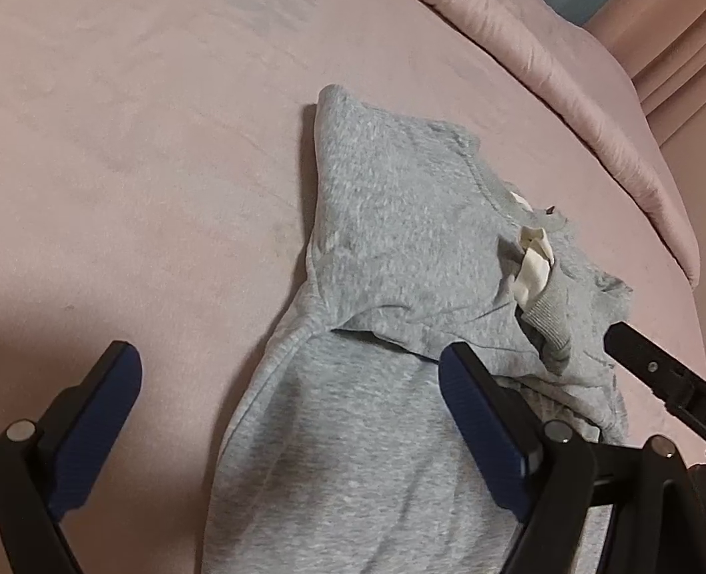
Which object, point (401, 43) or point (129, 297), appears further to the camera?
point (401, 43)

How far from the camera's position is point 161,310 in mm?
168

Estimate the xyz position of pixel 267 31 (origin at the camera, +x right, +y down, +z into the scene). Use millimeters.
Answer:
(-66, -213, 291)

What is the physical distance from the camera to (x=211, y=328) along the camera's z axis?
178 millimetres

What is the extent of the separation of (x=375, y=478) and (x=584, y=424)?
233 mm

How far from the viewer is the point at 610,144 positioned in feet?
2.097

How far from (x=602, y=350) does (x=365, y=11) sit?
1.492 feet

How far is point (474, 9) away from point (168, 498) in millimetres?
688

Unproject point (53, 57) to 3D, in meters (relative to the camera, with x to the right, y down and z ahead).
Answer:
(-0.182, -0.139, 0.173)

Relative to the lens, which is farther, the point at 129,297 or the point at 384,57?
the point at 384,57

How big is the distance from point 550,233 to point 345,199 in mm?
261

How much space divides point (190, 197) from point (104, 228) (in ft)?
0.163

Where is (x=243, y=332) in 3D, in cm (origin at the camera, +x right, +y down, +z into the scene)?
(-5.0, 2.2, 18.7)

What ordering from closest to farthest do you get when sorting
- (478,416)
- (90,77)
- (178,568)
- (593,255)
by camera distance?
1. (478,416)
2. (178,568)
3. (90,77)
4. (593,255)

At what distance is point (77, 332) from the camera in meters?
0.142

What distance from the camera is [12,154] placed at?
145 mm

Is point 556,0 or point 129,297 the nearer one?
point 129,297

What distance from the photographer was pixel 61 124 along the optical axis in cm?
16.6

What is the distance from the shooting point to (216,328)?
0.180 m

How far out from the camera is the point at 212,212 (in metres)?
0.202

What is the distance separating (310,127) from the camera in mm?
268

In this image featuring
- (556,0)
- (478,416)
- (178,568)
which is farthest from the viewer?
(556,0)

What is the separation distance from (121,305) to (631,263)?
27.43 inches
